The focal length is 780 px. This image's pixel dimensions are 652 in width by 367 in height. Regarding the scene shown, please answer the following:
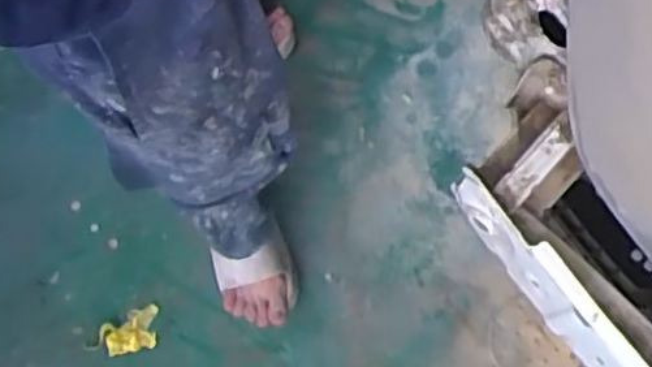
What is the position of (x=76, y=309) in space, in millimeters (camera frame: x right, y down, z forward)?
(-382, 192, 1194)

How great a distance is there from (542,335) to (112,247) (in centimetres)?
68.8

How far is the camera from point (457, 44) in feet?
4.33

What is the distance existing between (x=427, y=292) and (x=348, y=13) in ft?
1.61

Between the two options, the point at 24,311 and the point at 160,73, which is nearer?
the point at 160,73

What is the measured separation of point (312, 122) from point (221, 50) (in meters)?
0.74

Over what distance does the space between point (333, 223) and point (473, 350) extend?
11.56 inches

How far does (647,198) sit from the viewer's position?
1.209 feet

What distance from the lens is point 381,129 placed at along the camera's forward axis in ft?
4.20

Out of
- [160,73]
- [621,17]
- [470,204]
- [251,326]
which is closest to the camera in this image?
[621,17]

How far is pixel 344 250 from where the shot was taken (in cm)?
122.7

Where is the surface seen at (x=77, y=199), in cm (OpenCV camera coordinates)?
(-38.7, 2.5, 121.8)

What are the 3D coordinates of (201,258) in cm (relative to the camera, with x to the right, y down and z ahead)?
(-19.9, 12.0, 124.3)

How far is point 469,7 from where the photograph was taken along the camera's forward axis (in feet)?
4.40

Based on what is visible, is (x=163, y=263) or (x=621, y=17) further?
(x=163, y=263)

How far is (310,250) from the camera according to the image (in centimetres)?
121.6

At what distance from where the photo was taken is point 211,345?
1184mm

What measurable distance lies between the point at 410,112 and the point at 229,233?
0.42m

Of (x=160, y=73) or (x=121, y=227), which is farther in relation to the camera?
(x=121, y=227)

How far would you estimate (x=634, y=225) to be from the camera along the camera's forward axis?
15.23 inches

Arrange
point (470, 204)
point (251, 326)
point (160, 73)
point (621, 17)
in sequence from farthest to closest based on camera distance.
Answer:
point (251, 326) → point (470, 204) → point (160, 73) → point (621, 17)

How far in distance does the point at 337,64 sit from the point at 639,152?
0.97 m

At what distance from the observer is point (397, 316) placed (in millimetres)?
1211
